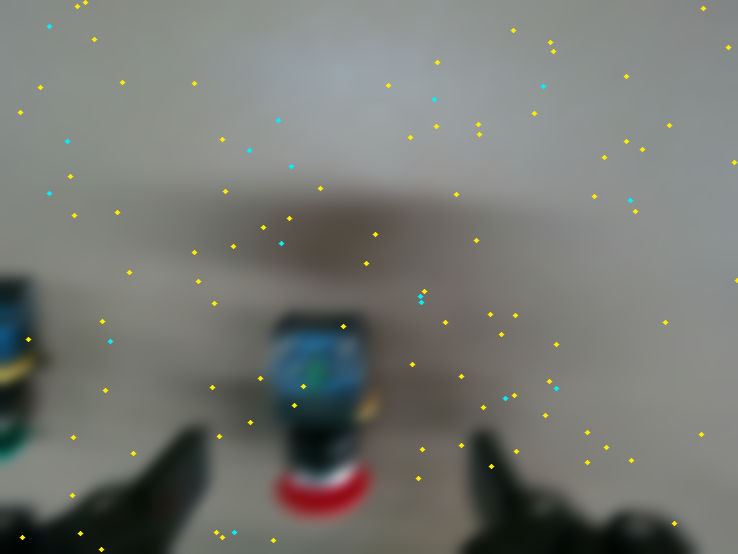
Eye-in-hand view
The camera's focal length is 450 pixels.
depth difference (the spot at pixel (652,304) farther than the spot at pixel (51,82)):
25 millimetres
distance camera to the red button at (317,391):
166 millimetres
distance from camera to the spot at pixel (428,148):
172 millimetres
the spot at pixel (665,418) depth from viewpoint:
204 millimetres
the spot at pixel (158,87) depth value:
165 millimetres
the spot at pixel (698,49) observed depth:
163 millimetres
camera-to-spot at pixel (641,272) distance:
186 millimetres
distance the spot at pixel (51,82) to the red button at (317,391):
152 millimetres
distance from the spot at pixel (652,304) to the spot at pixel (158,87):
217 millimetres
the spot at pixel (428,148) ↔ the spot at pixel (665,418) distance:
165 millimetres
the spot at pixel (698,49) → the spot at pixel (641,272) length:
86 millimetres
